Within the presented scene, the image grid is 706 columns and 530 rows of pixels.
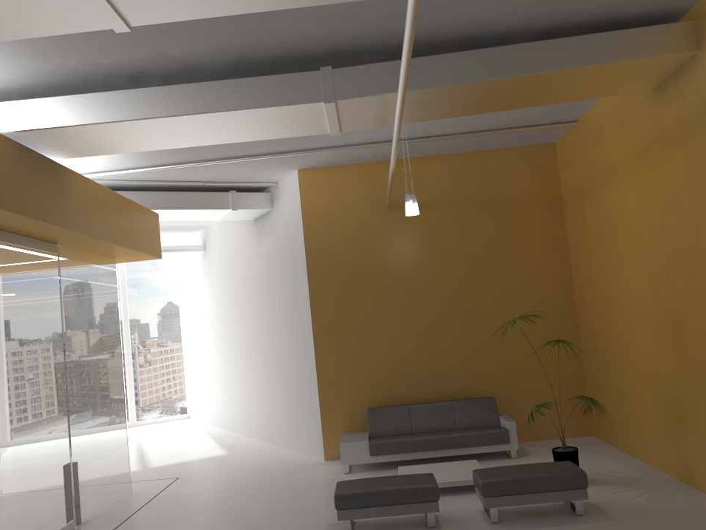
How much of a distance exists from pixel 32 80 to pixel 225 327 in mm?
8497

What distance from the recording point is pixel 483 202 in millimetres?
10172

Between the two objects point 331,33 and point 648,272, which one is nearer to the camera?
point 331,33

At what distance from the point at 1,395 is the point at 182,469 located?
4.56 m

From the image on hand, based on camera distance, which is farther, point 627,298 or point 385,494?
point 627,298

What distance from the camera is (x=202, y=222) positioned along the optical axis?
1405cm

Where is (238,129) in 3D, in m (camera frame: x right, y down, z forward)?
(-1.13, -1.33, 6.46)

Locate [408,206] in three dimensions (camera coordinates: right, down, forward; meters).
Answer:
(0.67, -0.71, 8.03)

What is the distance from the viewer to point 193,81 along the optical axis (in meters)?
6.37

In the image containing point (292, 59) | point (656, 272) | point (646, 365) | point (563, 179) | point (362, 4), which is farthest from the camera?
point (563, 179)

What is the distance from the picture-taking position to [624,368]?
8303mm

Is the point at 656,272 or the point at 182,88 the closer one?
the point at 182,88

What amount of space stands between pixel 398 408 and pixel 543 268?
3080 mm

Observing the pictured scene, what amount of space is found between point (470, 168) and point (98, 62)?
6.05 metres

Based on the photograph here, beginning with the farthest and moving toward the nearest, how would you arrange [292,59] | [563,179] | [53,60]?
[563,179]
[292,59]
[53,60]

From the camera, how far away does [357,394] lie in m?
9.97

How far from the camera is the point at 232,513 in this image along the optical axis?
7.45 metres

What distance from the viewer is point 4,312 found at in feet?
21.1

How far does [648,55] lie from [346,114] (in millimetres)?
2749

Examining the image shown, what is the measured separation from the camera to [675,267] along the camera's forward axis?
667 centimetres

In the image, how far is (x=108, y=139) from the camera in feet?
21.0

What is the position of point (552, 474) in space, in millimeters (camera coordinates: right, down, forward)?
(1894, 1989, 6234)

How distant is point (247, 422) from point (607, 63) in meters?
9.69
